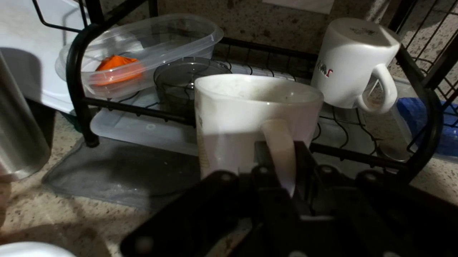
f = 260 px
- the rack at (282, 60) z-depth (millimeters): 490
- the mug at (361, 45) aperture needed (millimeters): 95
